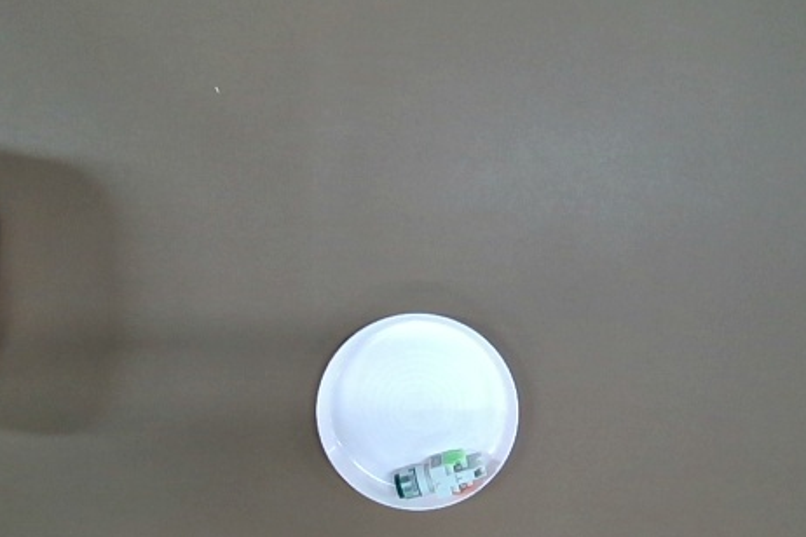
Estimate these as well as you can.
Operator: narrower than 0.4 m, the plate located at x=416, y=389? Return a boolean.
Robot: True
